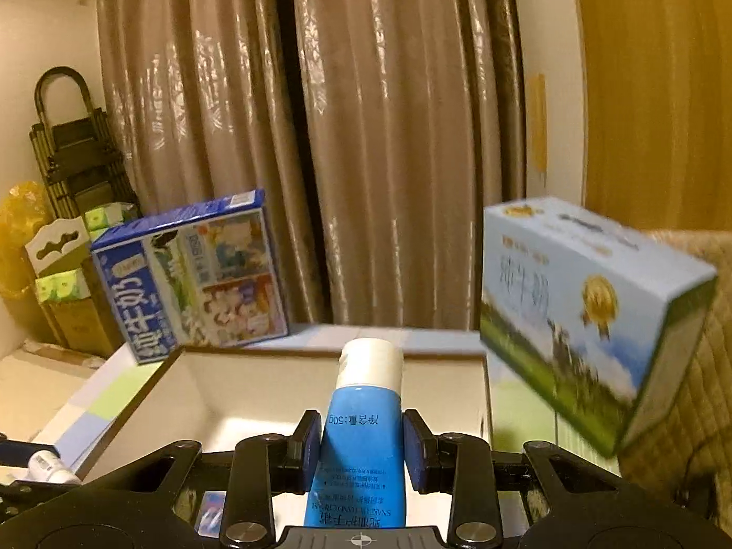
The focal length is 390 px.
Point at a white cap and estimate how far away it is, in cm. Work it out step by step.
Pixel: (368, 361)
Endpoints: (339, 361), (402, 367)
Apparent size = √((402 - 339)² + (367 - 361)²) = 63 px
True size ≈ 2.4 cm
Depth = focal length · true size / apparent size = 390 · 2.4 / 63 = 14.9 cm
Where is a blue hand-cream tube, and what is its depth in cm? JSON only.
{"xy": [360, 479], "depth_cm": 11.5}
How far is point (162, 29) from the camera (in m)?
1.158
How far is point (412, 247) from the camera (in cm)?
146.8
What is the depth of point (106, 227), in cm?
125.4
